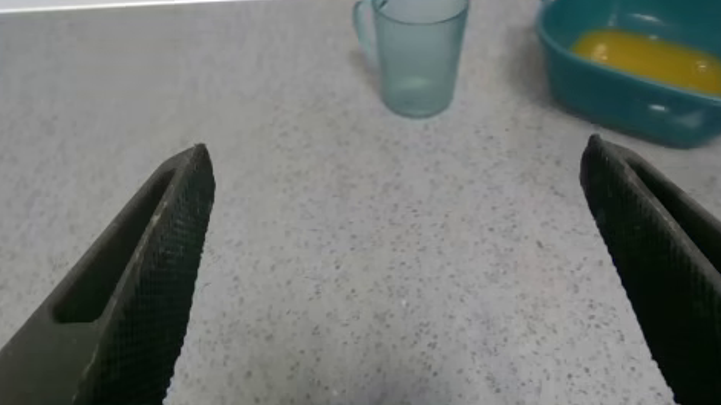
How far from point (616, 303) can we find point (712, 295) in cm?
30.1

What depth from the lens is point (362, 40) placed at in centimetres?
50.5

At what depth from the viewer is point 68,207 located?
0.434 metres

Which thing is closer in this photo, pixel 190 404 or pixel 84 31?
pixel 190 404

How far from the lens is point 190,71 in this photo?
1.810 ft

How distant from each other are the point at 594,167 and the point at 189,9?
2.102 ft

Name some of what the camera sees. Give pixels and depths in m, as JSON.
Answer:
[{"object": "basin", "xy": [677, 16], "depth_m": 0.501}, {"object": "cup", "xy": [420, 45], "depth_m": 0.409}]

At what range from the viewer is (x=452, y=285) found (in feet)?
1.195

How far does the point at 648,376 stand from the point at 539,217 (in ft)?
0.436

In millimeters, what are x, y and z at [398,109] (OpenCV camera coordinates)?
(37, -91, 477)

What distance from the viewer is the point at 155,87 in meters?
0.534

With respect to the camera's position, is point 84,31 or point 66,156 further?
point 84,31

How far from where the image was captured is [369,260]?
1.252 feet

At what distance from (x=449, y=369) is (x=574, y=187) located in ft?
0.634

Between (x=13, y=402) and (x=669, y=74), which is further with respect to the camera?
(x=669, y=74)

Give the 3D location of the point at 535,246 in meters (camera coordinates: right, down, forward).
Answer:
(0.134, 0.034, 0.381)

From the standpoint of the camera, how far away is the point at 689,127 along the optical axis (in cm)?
39.3

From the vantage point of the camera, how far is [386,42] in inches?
16.50
